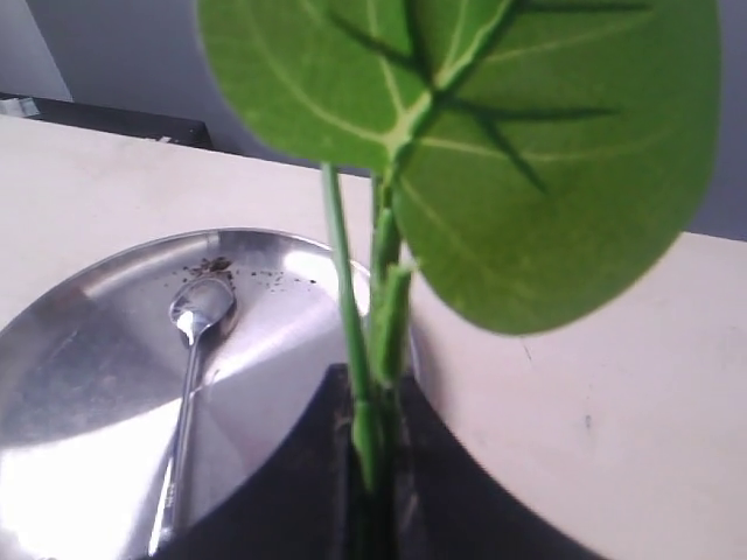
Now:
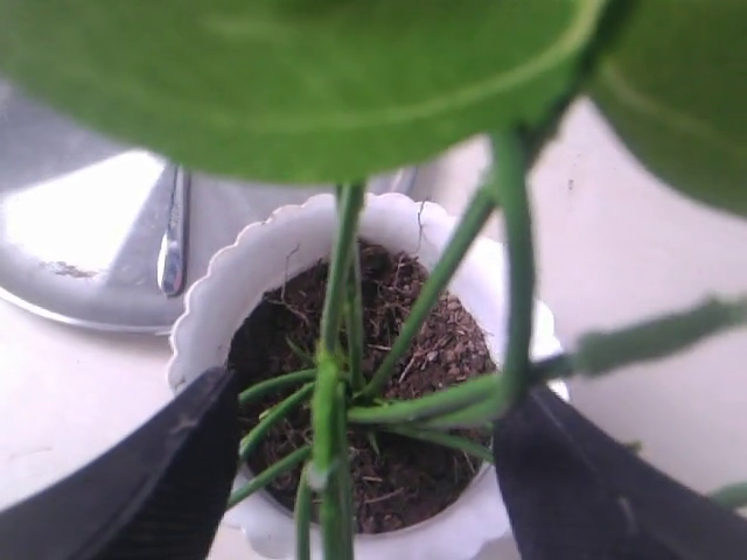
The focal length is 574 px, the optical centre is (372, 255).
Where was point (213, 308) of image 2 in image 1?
out of view
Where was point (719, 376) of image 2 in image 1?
out of view
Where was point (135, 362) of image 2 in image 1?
out of view
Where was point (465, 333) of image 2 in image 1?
out of view
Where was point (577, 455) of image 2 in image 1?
on the gripper
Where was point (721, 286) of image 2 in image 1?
out of view
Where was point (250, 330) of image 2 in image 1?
out of view
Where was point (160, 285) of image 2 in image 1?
out of view
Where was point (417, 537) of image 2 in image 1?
out of view
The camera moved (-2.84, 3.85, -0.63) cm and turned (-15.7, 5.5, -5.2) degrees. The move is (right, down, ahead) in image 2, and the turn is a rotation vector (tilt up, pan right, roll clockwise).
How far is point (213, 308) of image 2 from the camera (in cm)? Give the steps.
Match in image 1: out of view, so can't triangulate
Estimated depth ≈ 17.4 cm
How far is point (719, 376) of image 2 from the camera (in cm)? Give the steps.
Match in image 1: out of view, so can't triangulate
Estimated depth ≈ 26.1 cm
